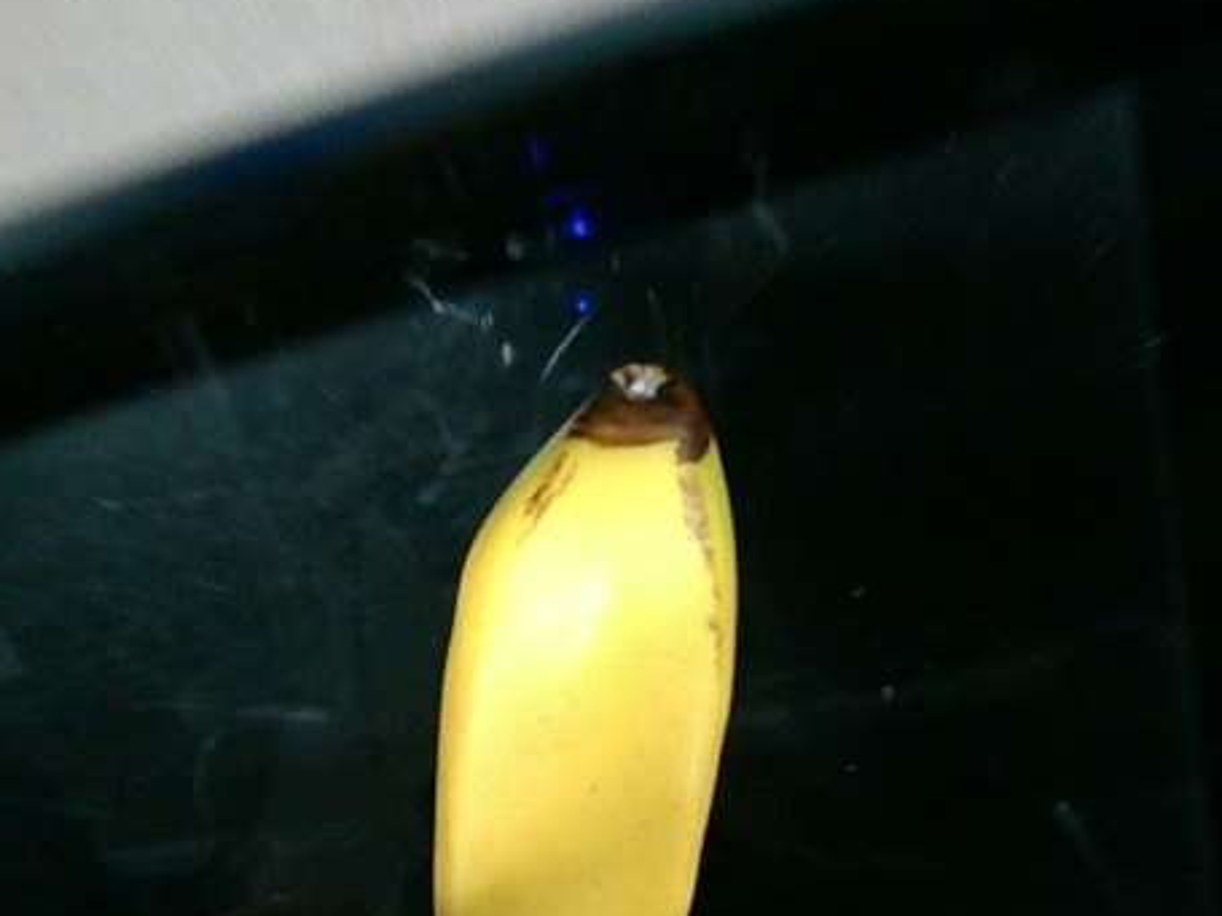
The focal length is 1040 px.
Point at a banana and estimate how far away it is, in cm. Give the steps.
Pixel: (589, 662)
Edge pixels: (438, 781), (708, 811)
Size in the image = √((708 − 438)² + (811 − 781)²) = 272 px
True size ≈ 3.5 cm
Depth = focal length × true size / size in the image = 1040 × 3.5 / 272 = 13.4 cm
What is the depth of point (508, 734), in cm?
12.5
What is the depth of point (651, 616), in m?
0.122
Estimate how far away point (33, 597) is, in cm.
19.9
